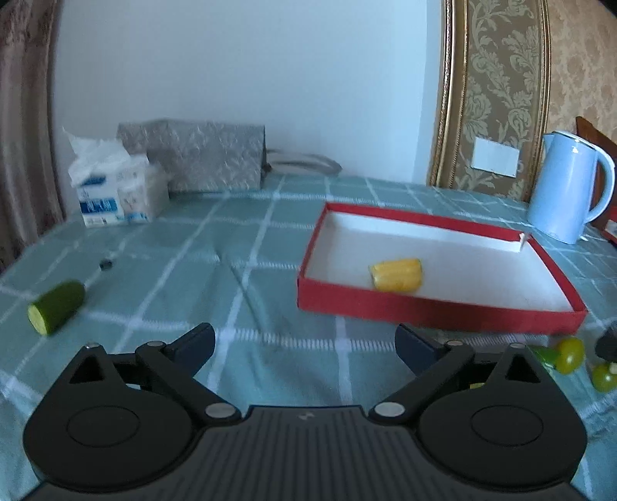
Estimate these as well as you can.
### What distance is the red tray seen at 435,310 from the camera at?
~0.218 metres

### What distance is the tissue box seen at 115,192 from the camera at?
~0.346 metres

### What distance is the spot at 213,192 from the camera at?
~0.492 metres

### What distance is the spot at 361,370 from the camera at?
~0.195 metres

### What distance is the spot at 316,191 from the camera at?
~0.524 metres

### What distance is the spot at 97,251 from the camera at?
~0.303 metres

